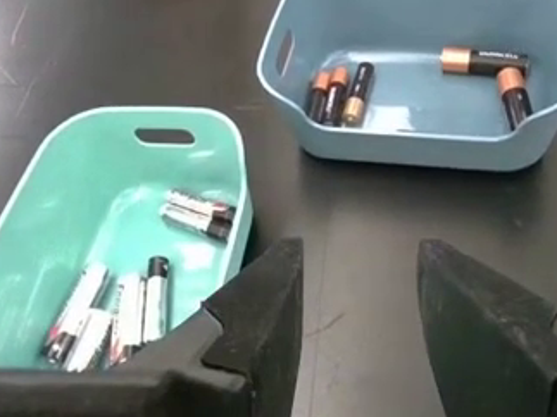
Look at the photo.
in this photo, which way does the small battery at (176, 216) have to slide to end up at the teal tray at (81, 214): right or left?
left
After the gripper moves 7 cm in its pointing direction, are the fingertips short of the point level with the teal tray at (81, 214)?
yes
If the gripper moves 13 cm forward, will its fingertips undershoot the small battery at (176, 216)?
yes
